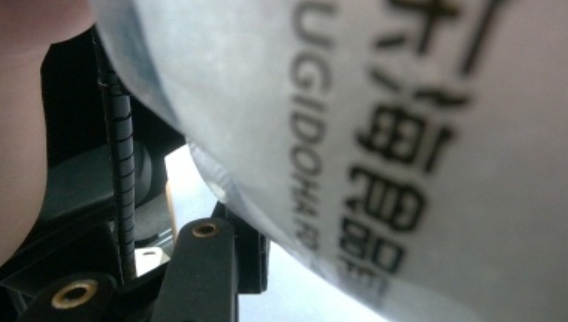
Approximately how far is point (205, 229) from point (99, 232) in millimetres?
236

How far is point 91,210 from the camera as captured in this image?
25.1 centimetres

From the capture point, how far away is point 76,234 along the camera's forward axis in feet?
0.852

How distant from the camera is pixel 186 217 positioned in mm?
322

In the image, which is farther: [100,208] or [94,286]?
[100,208]

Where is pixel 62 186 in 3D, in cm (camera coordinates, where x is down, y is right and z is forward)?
(2.1, -18.5, 27.0)

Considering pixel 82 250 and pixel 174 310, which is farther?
pixel 82 250

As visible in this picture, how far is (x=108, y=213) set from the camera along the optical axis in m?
0.256

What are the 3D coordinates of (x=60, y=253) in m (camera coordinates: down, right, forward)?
(0.078, -0.188, 0.273)

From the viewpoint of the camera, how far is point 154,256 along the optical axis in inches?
43.95

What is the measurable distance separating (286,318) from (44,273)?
21.6 cm

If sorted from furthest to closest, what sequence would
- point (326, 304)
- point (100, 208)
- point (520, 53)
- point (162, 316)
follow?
1. point (100, 208)
2. point (326, 304)
3. point (162, 316)
4. point (520, 53)

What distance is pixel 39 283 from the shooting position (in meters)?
0.283

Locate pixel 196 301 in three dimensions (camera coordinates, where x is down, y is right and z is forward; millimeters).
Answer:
(28, -17, 64)

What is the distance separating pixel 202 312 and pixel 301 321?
0.552 feet

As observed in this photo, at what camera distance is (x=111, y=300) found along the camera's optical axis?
7.0 cm

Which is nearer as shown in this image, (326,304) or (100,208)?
(326,304)

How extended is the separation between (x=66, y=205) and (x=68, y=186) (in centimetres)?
2.4

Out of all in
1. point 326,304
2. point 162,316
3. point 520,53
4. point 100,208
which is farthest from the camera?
point 100,208

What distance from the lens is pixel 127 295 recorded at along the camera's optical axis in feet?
0.249

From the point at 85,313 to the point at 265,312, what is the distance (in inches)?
7.01

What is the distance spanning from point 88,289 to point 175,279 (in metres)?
0.020

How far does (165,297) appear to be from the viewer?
6.5cm
